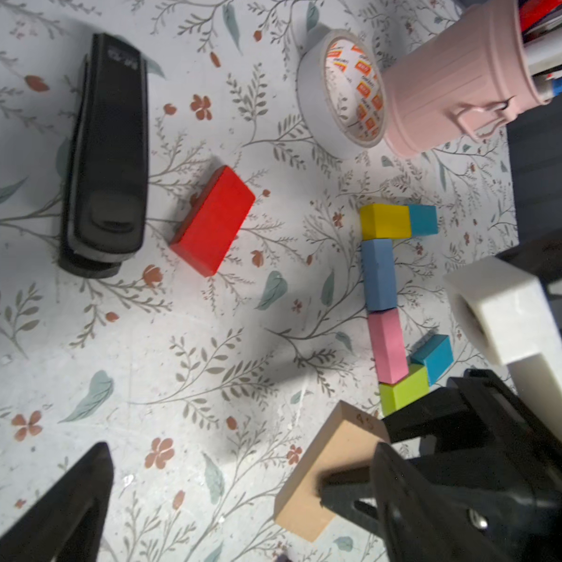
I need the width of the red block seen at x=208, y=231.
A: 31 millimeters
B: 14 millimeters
A
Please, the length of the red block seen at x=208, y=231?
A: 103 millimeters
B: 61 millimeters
B
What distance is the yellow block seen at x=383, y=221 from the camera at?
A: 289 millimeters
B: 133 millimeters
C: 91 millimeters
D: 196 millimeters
A
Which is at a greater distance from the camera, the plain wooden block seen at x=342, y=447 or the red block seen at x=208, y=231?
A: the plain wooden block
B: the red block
B
